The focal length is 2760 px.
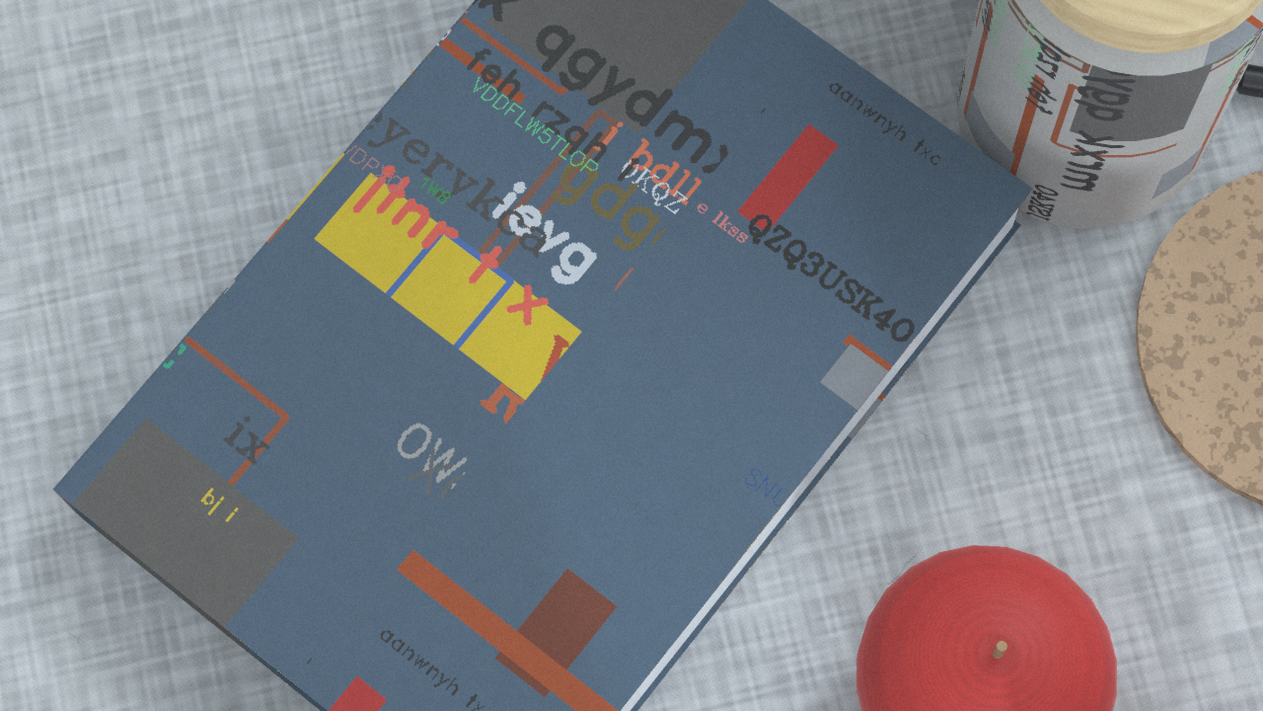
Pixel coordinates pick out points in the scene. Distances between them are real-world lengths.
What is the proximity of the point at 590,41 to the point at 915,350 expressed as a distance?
12.1 centimetres

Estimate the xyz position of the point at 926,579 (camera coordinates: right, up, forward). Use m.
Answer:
(0.073, -0.055, 0.684)

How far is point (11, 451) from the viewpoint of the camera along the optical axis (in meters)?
0.751

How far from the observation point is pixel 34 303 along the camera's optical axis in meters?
0.762

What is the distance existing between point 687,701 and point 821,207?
135 millimetres

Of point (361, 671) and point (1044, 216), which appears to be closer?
point (361, 671)

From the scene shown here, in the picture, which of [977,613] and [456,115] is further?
[456,115]

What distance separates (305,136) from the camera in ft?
2.540

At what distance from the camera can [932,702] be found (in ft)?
2.194

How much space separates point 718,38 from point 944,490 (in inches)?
5.36

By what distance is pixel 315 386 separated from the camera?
0.722 m

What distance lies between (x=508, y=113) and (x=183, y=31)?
0.107 meters

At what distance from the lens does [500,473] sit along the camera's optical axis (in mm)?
714

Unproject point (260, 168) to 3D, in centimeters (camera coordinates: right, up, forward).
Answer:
(-10.4, 5.2, 77.2)

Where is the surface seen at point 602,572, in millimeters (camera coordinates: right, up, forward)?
(-7, -55, 706)

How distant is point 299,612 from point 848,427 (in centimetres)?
15.3

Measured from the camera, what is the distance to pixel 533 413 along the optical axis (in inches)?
28.28

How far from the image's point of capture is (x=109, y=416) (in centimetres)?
75.3

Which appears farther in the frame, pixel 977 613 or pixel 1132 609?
pixel 1132 609

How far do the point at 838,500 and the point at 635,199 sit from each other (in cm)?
9.7

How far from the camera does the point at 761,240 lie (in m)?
0.730
